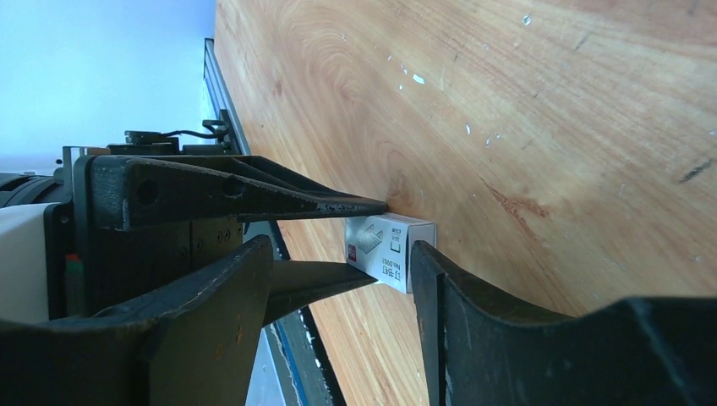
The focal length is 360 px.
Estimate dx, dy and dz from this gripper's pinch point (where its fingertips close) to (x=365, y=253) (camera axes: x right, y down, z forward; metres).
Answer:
(0.011, 0.008, 0.034)

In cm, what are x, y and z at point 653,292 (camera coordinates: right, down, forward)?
(7.5, 2.3, 9.0)

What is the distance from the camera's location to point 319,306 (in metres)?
0.283

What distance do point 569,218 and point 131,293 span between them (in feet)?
0.476

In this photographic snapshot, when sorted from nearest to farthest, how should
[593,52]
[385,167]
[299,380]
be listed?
[593,52], [385,167], [299,380]

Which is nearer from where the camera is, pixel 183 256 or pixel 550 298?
pixel 550 298

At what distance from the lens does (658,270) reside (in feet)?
0.290

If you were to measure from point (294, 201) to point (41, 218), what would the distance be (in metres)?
0.084

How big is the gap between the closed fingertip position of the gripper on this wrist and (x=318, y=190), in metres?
0.053

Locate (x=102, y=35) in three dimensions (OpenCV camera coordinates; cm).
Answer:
(-41.6, -27.3, 59.2)

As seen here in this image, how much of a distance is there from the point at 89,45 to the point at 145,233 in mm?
650

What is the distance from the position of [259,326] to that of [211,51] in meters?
0.625

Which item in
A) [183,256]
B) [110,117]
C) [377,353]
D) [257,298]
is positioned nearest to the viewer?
[257,298]

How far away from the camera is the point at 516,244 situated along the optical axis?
0.405ft

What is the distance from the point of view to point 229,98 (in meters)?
0.524

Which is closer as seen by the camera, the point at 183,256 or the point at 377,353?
the point at 183,256

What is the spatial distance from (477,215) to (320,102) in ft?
0.506

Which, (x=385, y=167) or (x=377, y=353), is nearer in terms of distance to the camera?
(x=385, y=167)

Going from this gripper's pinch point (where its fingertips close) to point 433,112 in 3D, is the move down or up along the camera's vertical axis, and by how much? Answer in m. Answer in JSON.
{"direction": "up", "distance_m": 0.055}

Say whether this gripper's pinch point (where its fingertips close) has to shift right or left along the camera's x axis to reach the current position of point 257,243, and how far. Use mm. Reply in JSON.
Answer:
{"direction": "left", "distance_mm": 30}

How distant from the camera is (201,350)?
8.1 cm

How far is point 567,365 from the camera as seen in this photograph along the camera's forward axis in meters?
0.045

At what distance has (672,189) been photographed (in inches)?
3.34

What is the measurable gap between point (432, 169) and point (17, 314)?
14.8cm

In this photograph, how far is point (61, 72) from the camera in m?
0.607

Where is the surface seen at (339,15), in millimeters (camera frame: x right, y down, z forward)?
(-9, -112, 219)

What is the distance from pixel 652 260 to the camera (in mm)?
89
